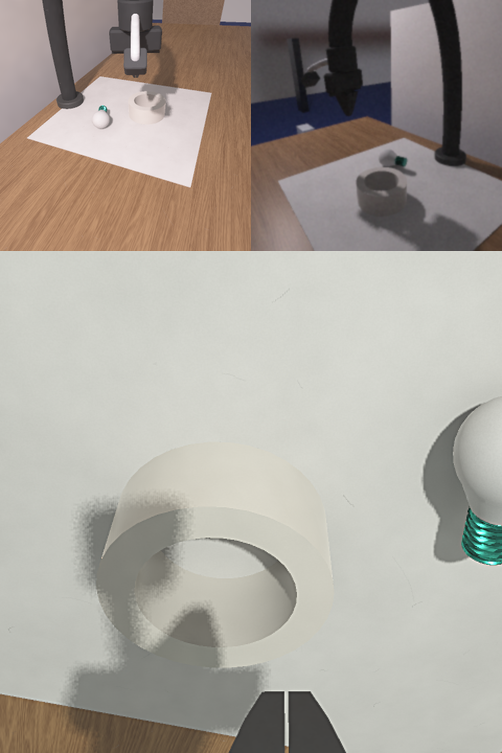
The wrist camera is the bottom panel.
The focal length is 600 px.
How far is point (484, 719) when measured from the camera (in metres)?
0.433

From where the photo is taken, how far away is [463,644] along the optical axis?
37.9cm

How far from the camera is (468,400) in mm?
268

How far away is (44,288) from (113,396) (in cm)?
5.2

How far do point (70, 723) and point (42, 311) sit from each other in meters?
0.316

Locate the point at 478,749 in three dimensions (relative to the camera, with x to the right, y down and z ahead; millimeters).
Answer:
(177, 192, 460)

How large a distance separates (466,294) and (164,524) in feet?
0.509

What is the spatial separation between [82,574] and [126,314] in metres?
0.159

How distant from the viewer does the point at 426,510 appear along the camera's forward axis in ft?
1.013

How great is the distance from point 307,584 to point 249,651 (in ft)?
0.188

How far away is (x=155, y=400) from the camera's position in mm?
272

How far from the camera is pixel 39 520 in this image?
320 mm

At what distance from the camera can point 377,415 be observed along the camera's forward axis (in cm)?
27.4

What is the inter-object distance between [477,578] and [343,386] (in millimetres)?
151

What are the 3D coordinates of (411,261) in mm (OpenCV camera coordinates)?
(62, -93, 230)

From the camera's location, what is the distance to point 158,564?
1.062 feet

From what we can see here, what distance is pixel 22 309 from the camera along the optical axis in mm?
247

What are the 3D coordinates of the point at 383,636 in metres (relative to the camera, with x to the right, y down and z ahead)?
(0.083, 0.085, 0.375)
